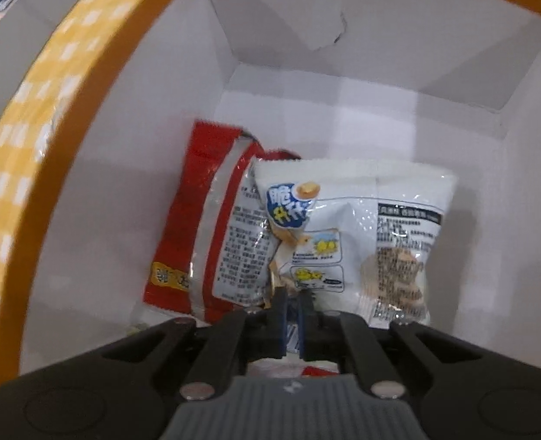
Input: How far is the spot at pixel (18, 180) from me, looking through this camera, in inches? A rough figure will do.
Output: 11 in
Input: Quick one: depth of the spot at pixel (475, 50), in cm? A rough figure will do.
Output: 15 cm
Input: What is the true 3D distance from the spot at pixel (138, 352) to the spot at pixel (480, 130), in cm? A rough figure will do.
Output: 23 cm
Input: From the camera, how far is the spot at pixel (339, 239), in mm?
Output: 137 mm
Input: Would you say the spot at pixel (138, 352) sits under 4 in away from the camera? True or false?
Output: true
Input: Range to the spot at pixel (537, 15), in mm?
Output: 102 mm
